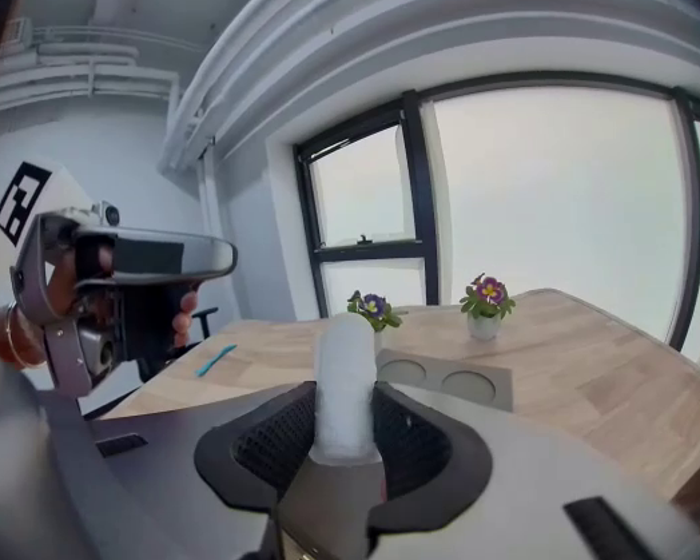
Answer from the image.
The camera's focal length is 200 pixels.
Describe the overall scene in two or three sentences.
A gripper is in front of a light wooden table that holds two small potted flowers, a grey panel with round recesses and a thin blue item. On the left, a hand holds another gripper-like device. Behind the table are large frosted windows with dark frames, and white pipes run along the ceiling.

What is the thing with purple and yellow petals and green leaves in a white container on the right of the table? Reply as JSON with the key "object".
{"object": "potted flower"}

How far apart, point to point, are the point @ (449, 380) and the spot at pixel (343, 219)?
The real-world distance between the point @ (449, 380) and the spot at pixel (343, 219) is approximately 51.0 inches.

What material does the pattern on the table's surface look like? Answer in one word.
Wood

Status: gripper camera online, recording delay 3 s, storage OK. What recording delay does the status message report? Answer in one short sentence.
The recording delay is 3 s.

